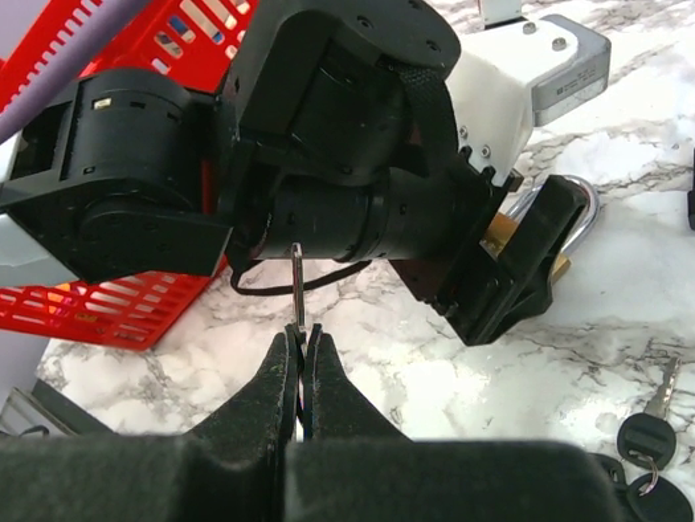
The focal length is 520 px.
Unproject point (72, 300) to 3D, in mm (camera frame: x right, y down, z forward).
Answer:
(-267, 38, 492)

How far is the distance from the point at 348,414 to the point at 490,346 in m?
0.293

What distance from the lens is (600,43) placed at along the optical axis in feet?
0.729

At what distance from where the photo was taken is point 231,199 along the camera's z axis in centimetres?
19.8

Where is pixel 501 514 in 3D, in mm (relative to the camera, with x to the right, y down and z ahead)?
(9, 15, 31)

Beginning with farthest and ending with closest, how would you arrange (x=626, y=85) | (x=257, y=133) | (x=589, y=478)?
(x=626, y=85)
(x=257, y=133)
(x=589, y=478)

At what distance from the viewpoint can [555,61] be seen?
0.723 feet

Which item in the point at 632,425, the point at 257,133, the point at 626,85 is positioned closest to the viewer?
the point at 257,133

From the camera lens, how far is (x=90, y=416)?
619mm

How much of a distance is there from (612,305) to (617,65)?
0.187 metres

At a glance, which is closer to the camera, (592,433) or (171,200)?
(171,200)

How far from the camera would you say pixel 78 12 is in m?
0.600

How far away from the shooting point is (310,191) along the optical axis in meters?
0.218

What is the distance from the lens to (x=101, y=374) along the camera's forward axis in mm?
641

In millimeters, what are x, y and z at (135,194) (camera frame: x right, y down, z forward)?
(-76, -24, 183)

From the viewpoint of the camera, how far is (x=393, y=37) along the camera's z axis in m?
0.170

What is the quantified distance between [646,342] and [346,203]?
0.668ft

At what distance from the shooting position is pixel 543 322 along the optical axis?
0.344m

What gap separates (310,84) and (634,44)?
0.324 meters

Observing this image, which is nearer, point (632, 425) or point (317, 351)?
point (317, 351)

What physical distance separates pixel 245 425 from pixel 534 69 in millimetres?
200

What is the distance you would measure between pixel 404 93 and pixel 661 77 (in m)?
0.285
